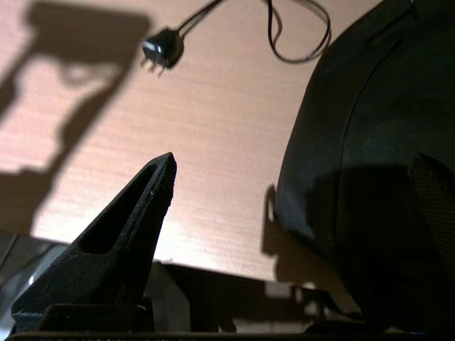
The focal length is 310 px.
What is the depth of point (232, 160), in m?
0.306
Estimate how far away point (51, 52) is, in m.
0.320
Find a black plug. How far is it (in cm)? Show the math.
Position in the image: (163, 45)
Endpoints: (141, 63), (182, 39)
Apparent size = √((182 − 141)² + (63 − 39)²) = 48 px
Actual size ≈ 5.1 cm
Depth = focal length × actual size / apparent size = 310 × 5.1 / 48 = 32.9 cm
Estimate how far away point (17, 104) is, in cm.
30.0
